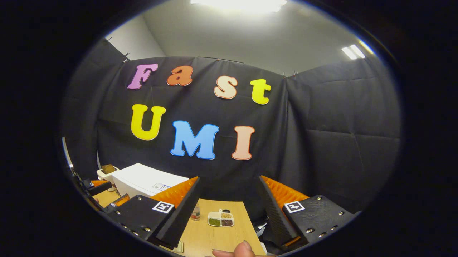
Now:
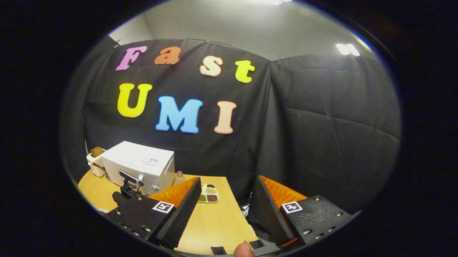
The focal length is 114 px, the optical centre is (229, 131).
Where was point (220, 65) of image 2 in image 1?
[235, 85]
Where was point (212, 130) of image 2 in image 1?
[229, 156]
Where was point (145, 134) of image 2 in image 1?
[160, 158]
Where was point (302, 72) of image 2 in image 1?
[320, 88]
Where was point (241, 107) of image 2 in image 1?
[260, 132]
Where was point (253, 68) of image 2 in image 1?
[269, 87]
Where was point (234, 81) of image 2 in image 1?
[251, 103]
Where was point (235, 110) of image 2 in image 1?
[254, 134]
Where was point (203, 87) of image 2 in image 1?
[219, 111]
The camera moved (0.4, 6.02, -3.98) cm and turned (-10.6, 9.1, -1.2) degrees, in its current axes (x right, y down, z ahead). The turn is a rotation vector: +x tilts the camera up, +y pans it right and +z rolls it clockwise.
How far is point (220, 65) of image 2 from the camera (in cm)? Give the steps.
Match in image 1: (235, 85)
Lens distortion: too large to triangulate
Estimated depth ~ 83.0 cm
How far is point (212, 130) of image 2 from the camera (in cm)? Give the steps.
Match in image 1: (229, 156)
Lens distortion: small
With the camera's turn undone = (229, 156) rotated by (10.6, -9.1, 1.2) degrees = (211, 134)
Shift in y = 134 - 130 = 4 px, too small to triangulate
Estimated depth ~ 84.8 cm
